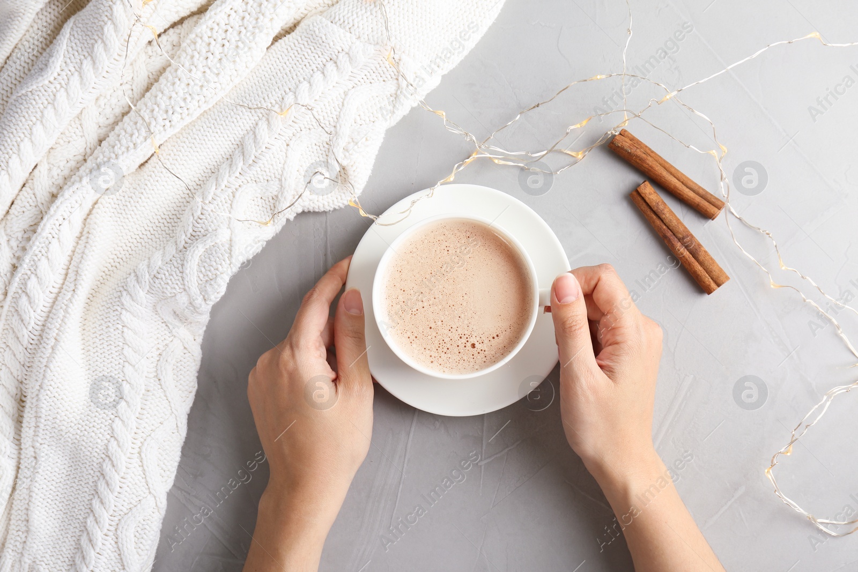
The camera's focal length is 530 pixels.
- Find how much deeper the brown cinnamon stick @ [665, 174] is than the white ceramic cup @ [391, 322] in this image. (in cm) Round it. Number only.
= 5
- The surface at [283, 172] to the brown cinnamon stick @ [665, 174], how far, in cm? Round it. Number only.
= 27
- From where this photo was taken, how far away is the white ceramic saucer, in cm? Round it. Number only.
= 36
